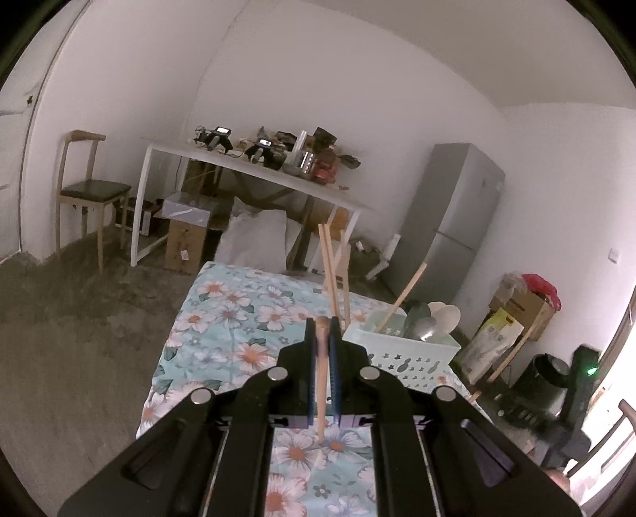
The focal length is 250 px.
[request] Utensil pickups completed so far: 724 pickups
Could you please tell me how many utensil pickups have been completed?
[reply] So far, 724 pickups have been completed.
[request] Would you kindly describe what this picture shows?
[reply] A black gripper holds a wooden utensil over a cloth-covered table with a basket of utensils, in a white-walled room with a grey fridge and a cluttered white table.
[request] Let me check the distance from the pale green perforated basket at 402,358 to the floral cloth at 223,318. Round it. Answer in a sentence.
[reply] The floral cloth at 223,318 lies at a distance from the pale green perforated basket at 402,358 of about 28 centimetres.
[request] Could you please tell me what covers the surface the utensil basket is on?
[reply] A floral tablecloth
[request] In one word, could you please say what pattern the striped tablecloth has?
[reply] Floral
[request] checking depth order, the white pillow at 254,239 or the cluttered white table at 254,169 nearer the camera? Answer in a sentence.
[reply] In the comparison between the white pillow at 254,239 and the cluttered white table at 254,169, the closer to the camera is the cluttered white table.
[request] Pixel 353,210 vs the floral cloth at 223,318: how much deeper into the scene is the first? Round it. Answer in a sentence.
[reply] The distance from the camera to pixel 353,210 exceeds that to the floral cloth at 223,318 by 75 centimetres.
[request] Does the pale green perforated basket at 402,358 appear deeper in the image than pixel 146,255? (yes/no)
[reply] No.
